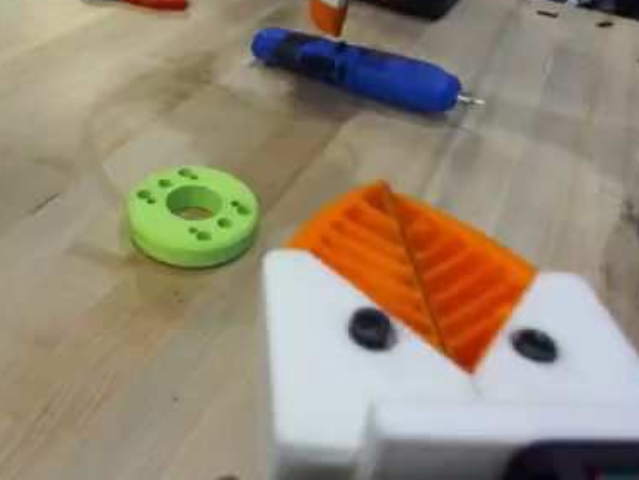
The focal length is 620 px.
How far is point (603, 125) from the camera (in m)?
0.592
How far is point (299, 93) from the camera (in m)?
0.601
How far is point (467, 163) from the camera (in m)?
0.522
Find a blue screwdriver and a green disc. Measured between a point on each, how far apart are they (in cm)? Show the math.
Blue screwdriver: pixel (404, 81), depth ≈ 56.5 cm
Green disc: pixel (192, 207), depth ≈ 44.1 cm
Difference in the image plane ≈ 21.4 cm
Depth difference = 56.5 − 44.1 = 12.4 cm
Total distance = √(difference in the image plane² + depth difference²) = √(21.4² + 12.4²) = 24.7 cm
